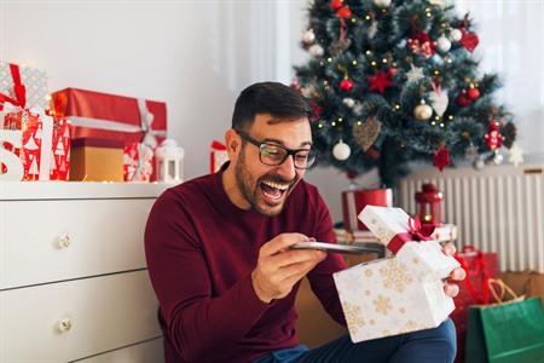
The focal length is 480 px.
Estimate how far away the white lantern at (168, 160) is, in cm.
145.3
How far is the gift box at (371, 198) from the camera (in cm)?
181.7
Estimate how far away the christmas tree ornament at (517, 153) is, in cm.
183.9
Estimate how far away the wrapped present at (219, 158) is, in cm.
157.1
